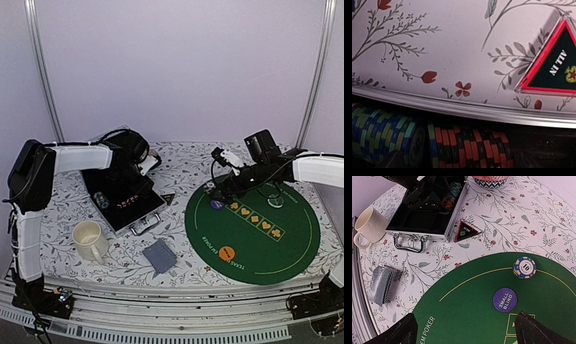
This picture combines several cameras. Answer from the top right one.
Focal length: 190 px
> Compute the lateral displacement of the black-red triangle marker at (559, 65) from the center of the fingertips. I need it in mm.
Looks like 70 millimeters right.
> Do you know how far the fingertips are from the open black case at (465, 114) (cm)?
2.6 centimeters in a straight line.
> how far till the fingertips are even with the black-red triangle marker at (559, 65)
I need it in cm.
Roughly 4.7 centimeters.
